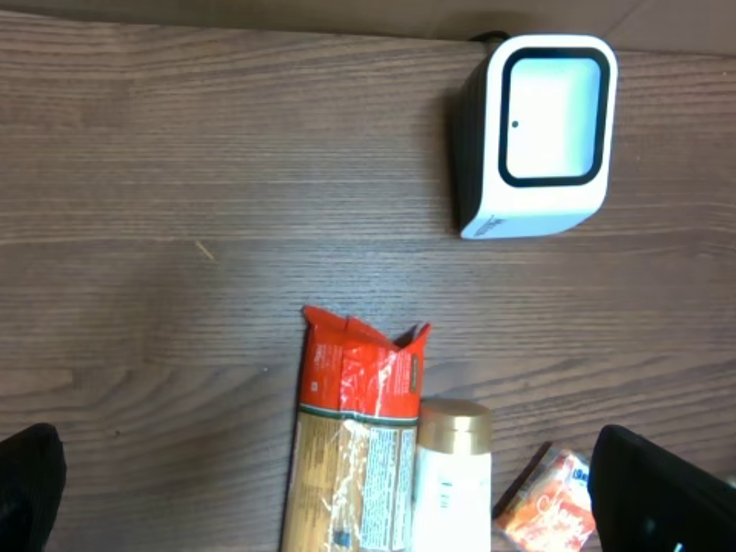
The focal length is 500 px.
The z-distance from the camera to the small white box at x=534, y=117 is 31 centimetres.
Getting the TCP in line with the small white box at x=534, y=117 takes 14 centimetres to the right and 3 centimetres up.
